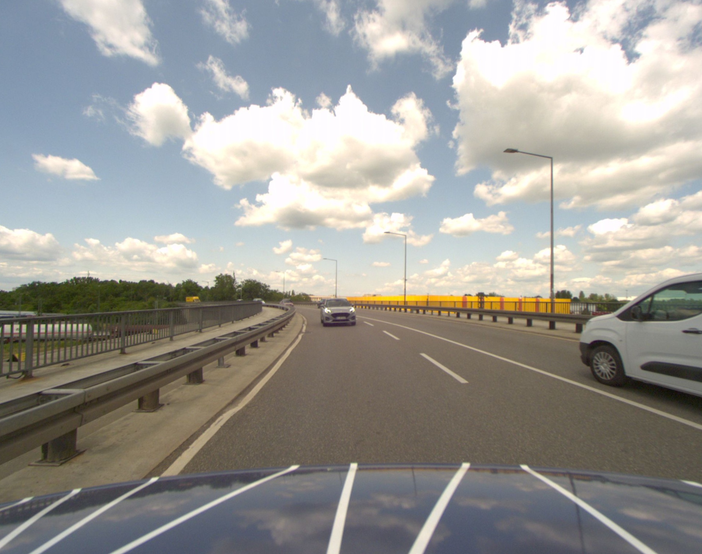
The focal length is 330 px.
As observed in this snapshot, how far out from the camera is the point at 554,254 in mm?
16751

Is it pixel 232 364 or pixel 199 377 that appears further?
pixel 232 364

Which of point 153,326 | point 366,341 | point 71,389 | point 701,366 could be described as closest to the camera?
point 701,366

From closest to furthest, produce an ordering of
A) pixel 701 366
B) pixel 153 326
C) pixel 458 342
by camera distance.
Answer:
pixel 701 366 < pixel 153 326 < pixel 458 342

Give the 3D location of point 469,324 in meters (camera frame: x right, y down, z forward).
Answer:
(6.26, 2.51, 17.33)

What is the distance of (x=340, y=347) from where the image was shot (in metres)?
10.9

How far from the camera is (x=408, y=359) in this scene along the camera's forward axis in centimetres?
841

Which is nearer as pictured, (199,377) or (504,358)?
(199,377)

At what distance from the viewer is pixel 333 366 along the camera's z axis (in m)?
7.94

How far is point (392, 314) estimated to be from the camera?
29.0m

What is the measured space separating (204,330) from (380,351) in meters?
7.17

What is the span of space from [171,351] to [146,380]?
5647 millimetres

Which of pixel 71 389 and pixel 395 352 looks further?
pixel 395 352

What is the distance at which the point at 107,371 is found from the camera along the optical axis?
665cm

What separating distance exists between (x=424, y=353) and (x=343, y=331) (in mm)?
7118

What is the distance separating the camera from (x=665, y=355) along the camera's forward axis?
4.25 m

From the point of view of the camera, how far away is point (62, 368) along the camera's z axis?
22.2 feet

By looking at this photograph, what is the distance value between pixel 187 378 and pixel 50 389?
2.73m

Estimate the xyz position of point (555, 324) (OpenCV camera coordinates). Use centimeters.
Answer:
(775, 183, 1235)

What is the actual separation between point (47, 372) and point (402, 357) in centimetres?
741

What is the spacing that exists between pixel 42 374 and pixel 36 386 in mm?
288

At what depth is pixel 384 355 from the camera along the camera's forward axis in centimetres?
924

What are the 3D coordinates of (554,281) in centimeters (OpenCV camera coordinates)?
(1035, 26, 1673)
